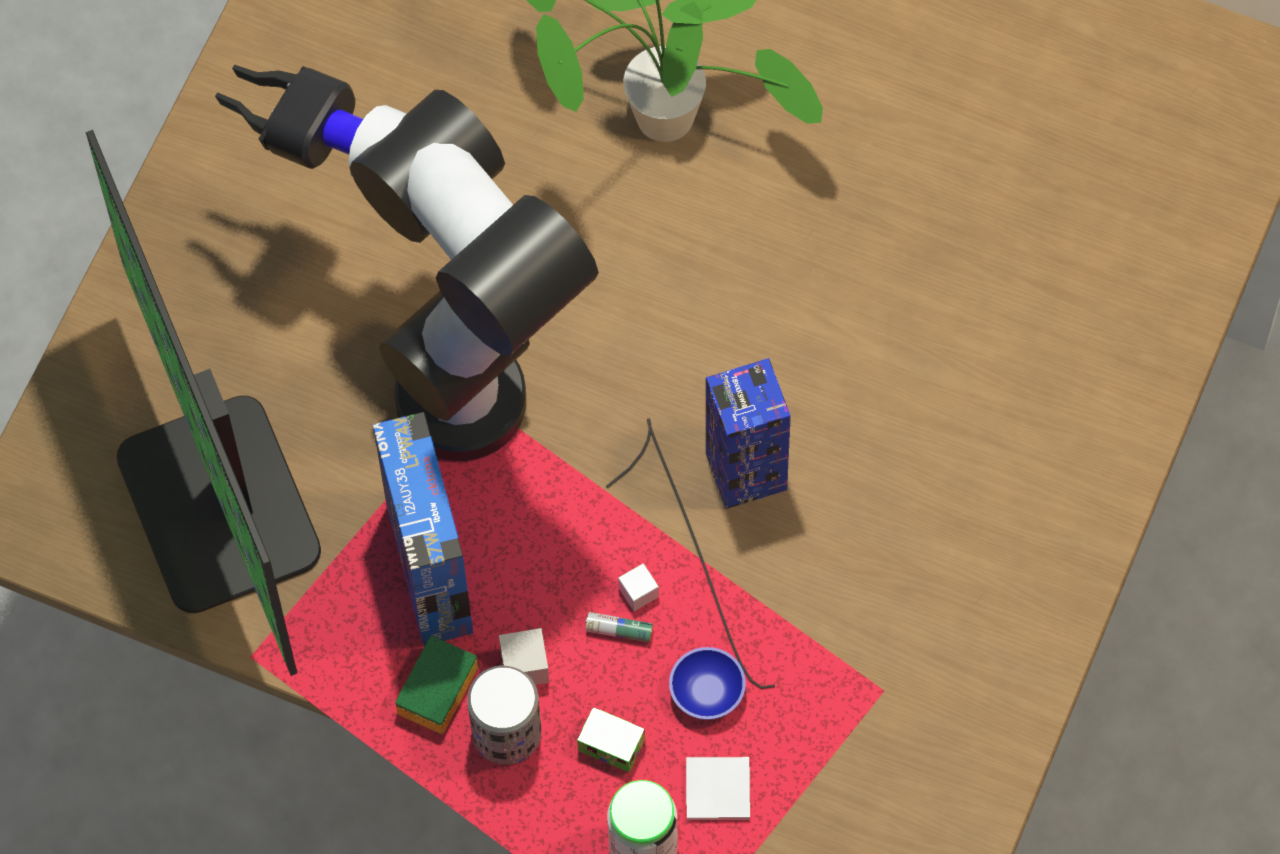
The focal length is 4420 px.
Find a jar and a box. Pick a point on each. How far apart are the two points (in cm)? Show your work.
Jar: pixel (642, 820), depth: about 451.7 cm
Box: pixel (423, 527), depth: about 454.2 cm
Offset in the image plane: about 37.4 cm
Depth offset = 454.2 - 451.7 = 2.5 cm
Distance = sqrt(offset in the image plane^2 + depth offset^2) = sqrt(37.4^2 + 2.5^2) = 37.5 cm
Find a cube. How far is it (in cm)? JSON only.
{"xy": [526, 654], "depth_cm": 467.8}
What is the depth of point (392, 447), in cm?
457.7
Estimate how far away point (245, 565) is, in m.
4.637
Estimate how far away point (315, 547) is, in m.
4.767
